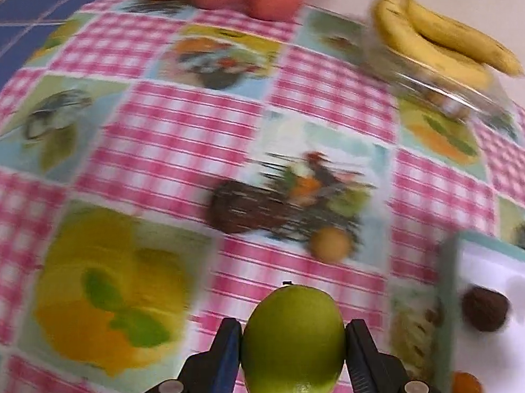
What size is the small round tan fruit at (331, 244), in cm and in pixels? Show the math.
Real size ≈ 2.8 cm
Edges: (310, 242), (351, 247)
Apparent size = √((351 − 310)² + (247 − 242)²) = 41 px
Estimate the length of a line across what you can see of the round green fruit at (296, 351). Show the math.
Real size ≈ 3.4 cm
Edges: (241, 343), (343, 358)
Apparent size = √((343 − 241)² + (358 − 343)²) = 103 px
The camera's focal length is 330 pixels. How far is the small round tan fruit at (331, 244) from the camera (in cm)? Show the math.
Distance from the camera = focal length × real size / apparent size = 330 × 2.8 / 41 = 22.5 cm
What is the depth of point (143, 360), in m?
0.174
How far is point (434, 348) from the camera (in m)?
0.222
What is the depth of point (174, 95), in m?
0.256
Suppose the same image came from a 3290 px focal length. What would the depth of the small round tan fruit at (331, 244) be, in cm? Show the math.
Distance from the camera = focal length × real size / apparent size = 3290 × 2.8 / 41 = 224.7 cm
